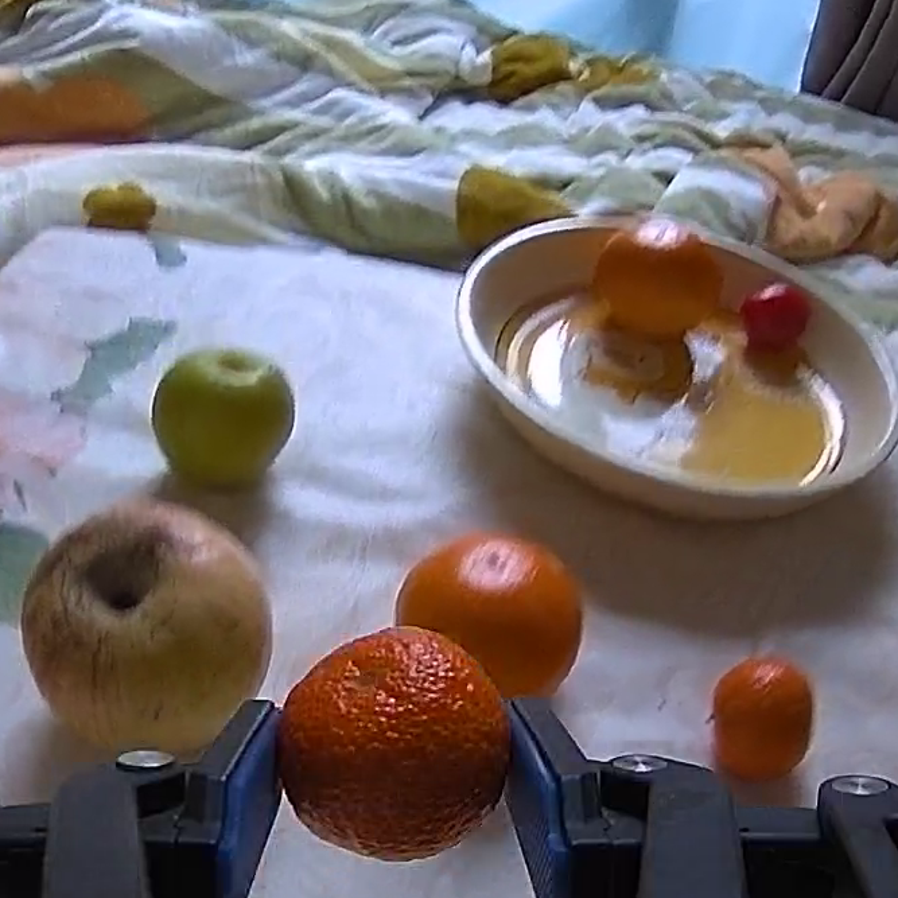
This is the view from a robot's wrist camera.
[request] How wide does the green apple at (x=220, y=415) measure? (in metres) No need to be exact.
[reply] about 0.05 m
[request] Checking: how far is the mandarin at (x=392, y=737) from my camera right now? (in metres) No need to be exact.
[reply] about 0.13 m
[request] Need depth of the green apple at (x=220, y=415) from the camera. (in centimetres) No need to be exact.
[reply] about 35 cm
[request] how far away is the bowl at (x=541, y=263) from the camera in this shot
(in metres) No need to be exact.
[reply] about 0.47 m
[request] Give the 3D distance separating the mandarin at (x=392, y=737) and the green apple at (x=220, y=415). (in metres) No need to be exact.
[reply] about 0.23 m
